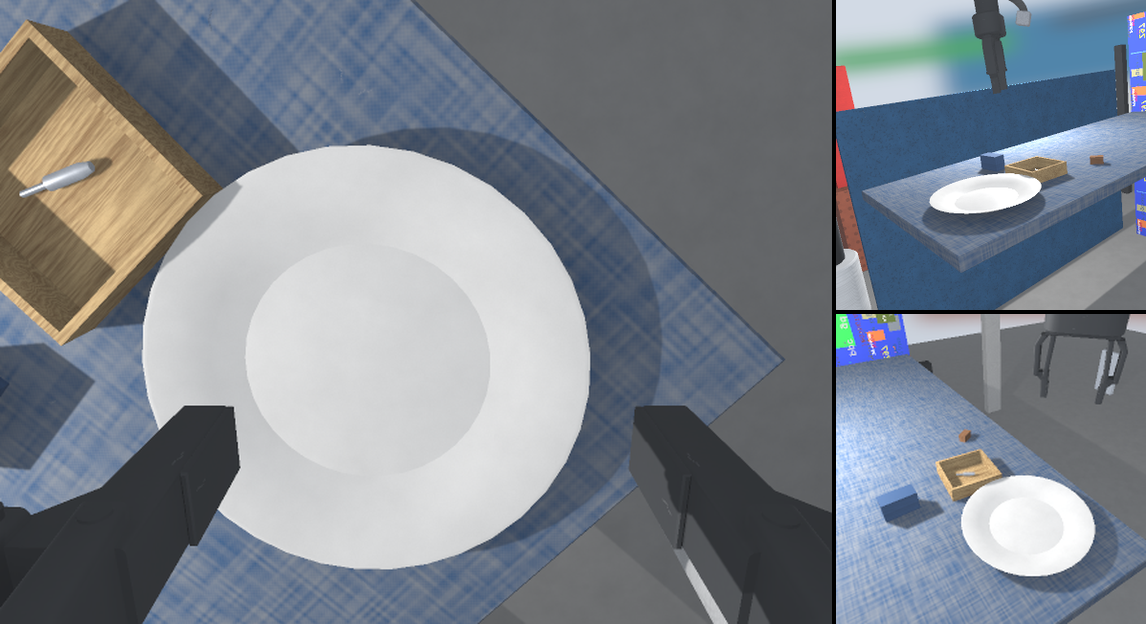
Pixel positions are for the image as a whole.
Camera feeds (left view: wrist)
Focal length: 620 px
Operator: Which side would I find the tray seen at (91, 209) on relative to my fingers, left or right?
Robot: left
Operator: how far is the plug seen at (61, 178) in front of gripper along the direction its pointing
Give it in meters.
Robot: 0.238
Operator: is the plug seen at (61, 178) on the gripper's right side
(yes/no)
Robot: No.
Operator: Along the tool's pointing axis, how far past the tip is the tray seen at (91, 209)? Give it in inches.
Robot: 9.7
